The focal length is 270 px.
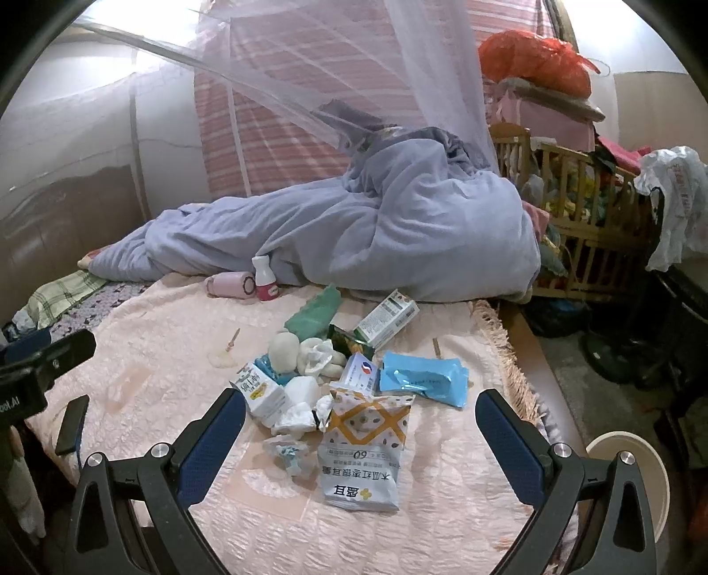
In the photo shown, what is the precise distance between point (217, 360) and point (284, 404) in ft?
0.741

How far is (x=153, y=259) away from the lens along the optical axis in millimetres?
750

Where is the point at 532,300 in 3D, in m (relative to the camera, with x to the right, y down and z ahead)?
(0.766, -0.055, 1.011)

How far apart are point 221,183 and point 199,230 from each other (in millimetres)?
1051

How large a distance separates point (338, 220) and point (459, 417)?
15.30 inches

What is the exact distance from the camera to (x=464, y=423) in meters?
0.284

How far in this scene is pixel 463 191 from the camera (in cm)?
43.8

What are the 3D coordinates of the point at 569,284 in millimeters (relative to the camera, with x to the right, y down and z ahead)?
(907, -120, 897)

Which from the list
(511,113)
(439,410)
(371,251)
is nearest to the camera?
(439,410)

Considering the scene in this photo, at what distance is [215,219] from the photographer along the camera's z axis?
706mm

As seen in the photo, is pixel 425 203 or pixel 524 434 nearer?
pixel 524 434

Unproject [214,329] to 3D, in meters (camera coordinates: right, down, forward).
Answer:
(-0.302, 0.036, 0.528)

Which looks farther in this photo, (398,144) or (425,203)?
(398,144)

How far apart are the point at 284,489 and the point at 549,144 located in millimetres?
1150

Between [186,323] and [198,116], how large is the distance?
1.587 meters

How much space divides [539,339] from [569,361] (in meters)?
0.179

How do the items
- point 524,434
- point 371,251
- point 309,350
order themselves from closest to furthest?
point 524,434 < point 309,350 < point 371,251

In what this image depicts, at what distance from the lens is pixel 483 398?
0.321 ft

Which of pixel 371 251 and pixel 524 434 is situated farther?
pixel 371 251

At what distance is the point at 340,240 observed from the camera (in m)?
0.491

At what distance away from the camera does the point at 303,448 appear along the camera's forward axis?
0.287 m

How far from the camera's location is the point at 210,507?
21.4 cm

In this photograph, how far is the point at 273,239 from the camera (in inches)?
21.78
